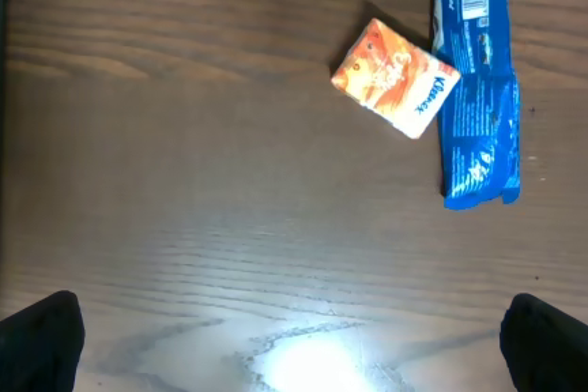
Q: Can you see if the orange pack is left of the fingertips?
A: Nope
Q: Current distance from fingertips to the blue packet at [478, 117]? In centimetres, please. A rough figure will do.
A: 25
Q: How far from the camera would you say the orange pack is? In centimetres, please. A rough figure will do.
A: 30
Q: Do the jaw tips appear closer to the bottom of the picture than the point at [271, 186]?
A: Yep
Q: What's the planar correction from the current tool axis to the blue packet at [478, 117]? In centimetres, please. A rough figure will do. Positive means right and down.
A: (13, 3)
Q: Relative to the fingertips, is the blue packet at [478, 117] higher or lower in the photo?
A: Higher
